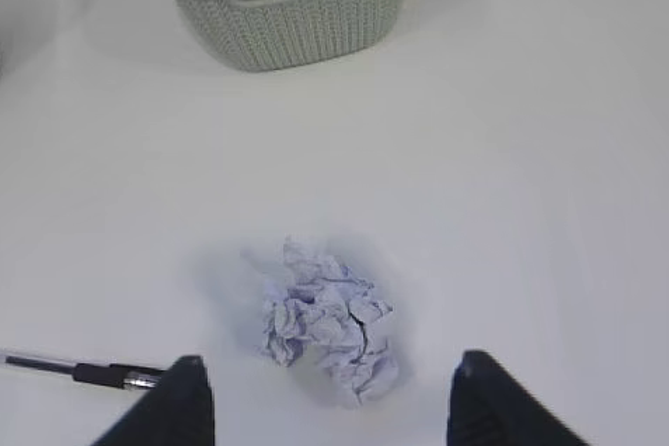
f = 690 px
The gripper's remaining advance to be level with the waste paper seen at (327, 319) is 18.7cm.
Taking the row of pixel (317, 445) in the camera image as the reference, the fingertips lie above it.
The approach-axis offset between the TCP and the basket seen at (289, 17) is 31.4cm.
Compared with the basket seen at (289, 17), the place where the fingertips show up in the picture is lower.
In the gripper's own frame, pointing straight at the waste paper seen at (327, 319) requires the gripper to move down.
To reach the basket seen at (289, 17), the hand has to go left.
